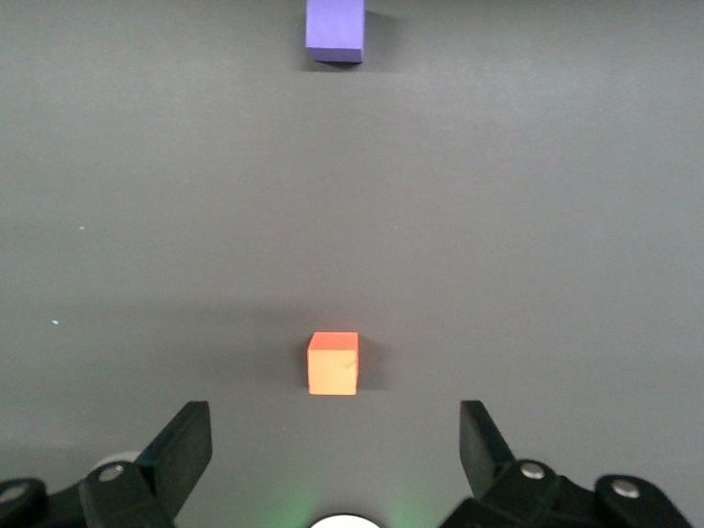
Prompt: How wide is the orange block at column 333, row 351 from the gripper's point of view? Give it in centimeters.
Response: 6.3

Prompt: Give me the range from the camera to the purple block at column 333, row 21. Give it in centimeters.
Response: 45.7

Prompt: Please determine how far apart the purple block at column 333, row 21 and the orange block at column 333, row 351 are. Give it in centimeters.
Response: 38.2

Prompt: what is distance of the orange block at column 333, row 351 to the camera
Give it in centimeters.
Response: 54.0

